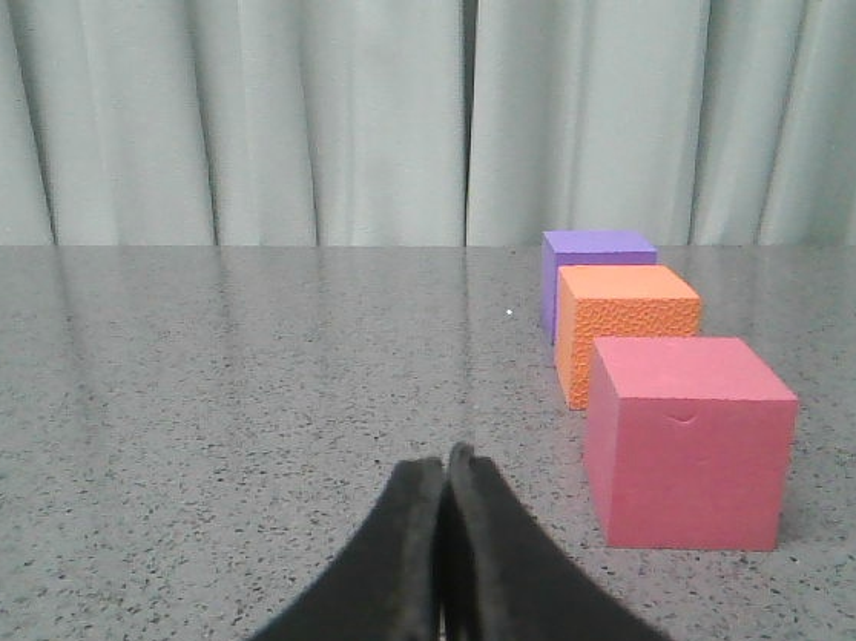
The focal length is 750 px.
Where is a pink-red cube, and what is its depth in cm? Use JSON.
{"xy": [692, 417], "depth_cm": 25.4}
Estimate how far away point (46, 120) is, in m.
0.698
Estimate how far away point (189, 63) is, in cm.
67.7
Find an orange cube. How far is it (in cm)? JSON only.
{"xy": [603, 299], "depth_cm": 36.1}
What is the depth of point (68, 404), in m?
0.396
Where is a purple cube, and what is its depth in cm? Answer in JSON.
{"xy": [566, 246], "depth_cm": 46.4}
